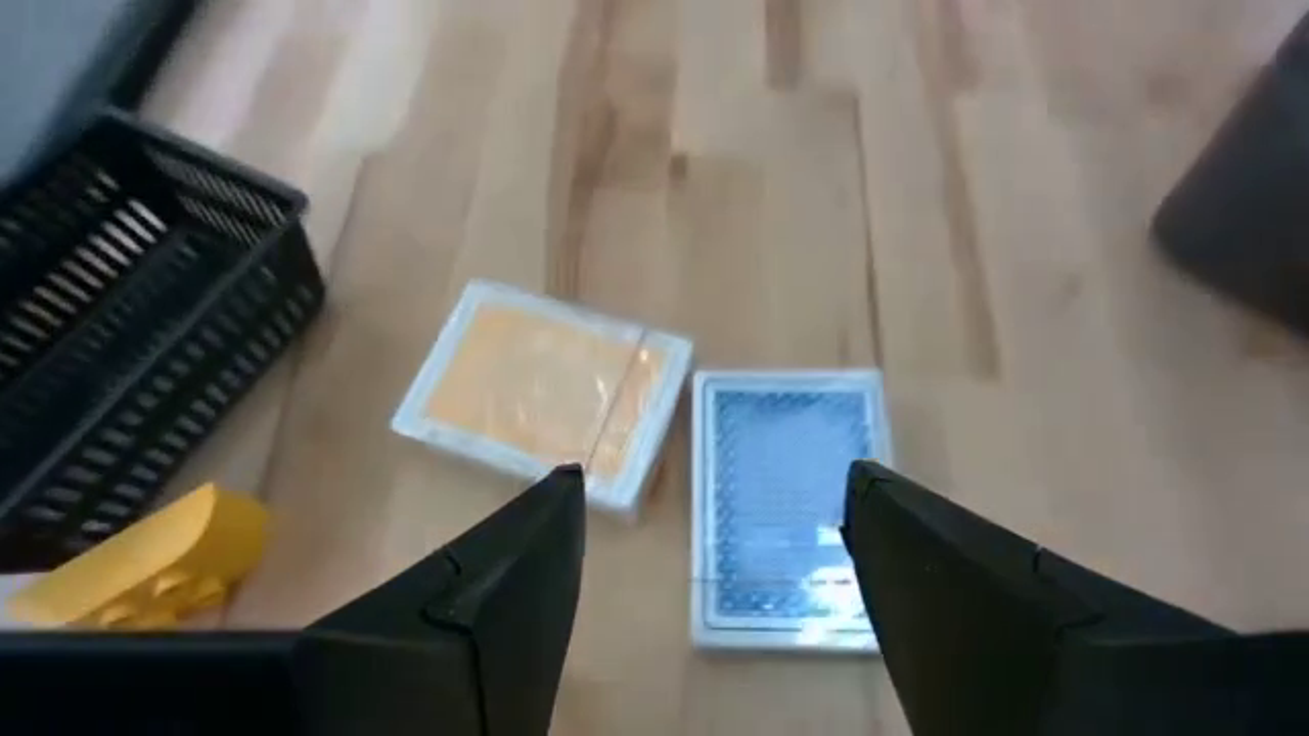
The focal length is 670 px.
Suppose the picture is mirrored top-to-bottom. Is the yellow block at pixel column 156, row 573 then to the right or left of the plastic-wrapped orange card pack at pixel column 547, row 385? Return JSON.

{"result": "left"}

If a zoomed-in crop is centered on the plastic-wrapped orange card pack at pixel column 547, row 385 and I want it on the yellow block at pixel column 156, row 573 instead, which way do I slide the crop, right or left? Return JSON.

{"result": "left"}

